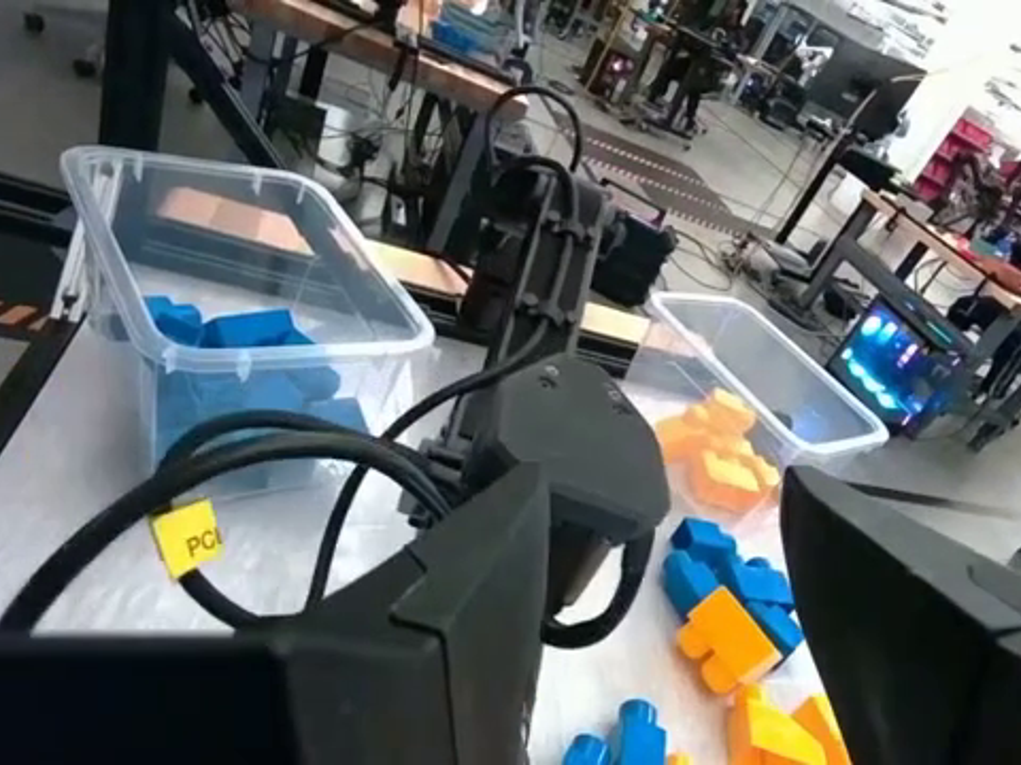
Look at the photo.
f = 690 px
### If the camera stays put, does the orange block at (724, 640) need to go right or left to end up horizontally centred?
left

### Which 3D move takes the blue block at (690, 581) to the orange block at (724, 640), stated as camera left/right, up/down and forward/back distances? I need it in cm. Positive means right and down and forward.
(2.1, 3.3, -5.0)

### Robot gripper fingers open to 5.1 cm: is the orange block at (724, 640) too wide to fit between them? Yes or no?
Yes

